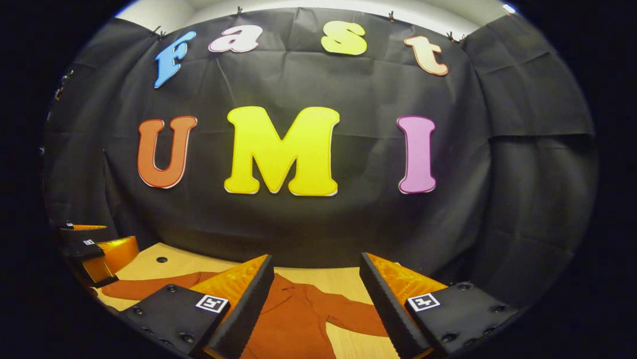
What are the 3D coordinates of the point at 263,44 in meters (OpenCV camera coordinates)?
(-0.216, -0.593, 0.537)

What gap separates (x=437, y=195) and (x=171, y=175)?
991mm

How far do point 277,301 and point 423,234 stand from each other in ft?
1.99

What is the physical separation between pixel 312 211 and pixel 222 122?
435 mm

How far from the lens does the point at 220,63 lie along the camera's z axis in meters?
0.50

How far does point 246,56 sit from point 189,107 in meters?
0.30

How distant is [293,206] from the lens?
566 mm

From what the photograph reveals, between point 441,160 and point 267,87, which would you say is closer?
point 267,87

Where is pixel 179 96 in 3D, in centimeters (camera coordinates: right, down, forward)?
(-51.9, -34.2, 49.4)

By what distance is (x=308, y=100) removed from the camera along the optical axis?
1.812 feet

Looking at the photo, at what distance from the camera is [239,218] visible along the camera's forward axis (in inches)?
22.20

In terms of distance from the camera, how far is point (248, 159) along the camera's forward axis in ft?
1.75

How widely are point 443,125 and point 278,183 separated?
0.66 metres

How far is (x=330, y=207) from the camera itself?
58.1cm

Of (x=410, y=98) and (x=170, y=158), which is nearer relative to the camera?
(x=170, y=158)

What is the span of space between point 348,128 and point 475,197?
66.9cm

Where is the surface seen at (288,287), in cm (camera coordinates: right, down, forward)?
(-9.6, 39.2, 51.2)

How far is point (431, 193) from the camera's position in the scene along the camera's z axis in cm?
62.6

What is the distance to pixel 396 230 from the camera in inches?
25.40

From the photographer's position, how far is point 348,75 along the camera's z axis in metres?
0.57
